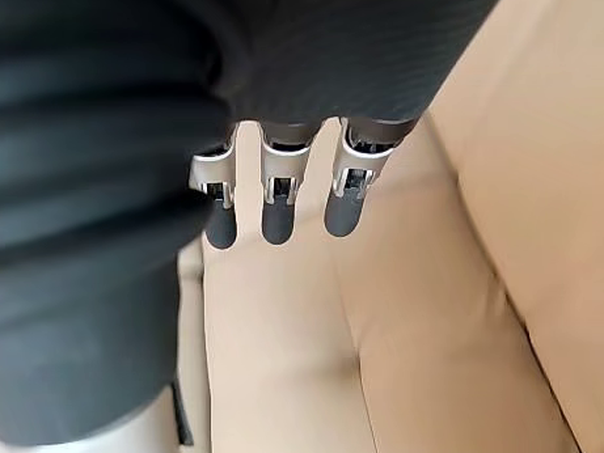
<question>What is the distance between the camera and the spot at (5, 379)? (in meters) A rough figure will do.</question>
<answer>0.05 meters</answer>
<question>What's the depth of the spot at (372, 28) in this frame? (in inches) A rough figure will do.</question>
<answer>3 inches</answer>
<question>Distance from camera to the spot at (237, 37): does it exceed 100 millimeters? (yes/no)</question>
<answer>No</answer>
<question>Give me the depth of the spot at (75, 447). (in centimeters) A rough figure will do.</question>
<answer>6 centimeters</answer>
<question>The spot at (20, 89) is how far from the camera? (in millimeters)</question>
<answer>42 millimeters</answer>
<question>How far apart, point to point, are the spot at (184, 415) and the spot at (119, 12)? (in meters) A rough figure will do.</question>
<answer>0.08 meters</answer>
